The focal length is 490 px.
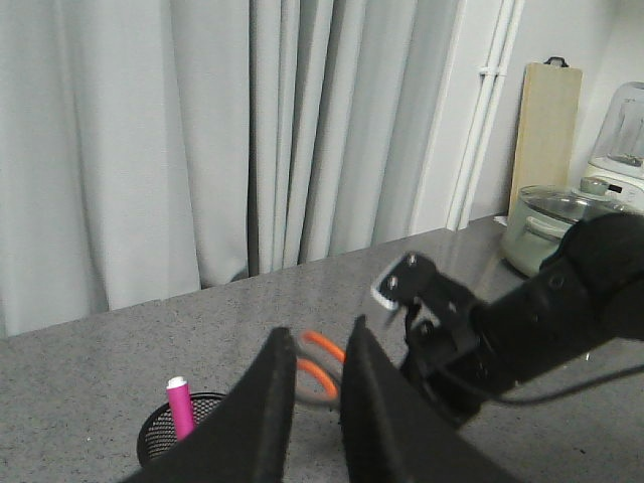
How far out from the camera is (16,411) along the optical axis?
475 mm

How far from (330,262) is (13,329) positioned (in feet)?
1.548

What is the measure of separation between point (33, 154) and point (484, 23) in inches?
31.23

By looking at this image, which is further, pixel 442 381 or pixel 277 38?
pixel 277 38

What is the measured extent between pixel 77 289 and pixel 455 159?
0.750m

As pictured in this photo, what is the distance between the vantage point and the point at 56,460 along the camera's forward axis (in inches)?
16.98

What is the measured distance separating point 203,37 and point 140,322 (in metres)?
0.367

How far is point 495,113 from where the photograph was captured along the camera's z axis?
101.9cm

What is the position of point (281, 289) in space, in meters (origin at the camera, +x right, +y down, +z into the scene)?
(-0.063, 0.103, 0.754)

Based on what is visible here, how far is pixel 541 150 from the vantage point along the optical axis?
1175 mm

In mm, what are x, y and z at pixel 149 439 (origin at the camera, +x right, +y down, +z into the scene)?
(-121, 152, 350)

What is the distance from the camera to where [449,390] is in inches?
13.09

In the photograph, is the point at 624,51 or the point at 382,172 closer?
the point at 382,172

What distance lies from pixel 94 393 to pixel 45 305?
5.79 inches

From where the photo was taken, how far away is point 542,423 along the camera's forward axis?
562mm

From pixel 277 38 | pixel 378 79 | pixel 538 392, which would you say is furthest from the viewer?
pixel 378 79

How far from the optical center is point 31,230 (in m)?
0.548

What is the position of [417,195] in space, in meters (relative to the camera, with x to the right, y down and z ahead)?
(0.193, -0.053, 1.013)

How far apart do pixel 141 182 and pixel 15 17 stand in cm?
21.2

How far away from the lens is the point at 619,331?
27.7 centimetres

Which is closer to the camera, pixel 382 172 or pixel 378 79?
pixel 378 79

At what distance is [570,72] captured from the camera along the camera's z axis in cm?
116.2

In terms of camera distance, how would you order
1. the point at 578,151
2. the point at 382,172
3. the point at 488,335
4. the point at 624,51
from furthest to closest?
the point at 578,151 > the point at 624,51 > the point at 382,172 > the point at 488,335
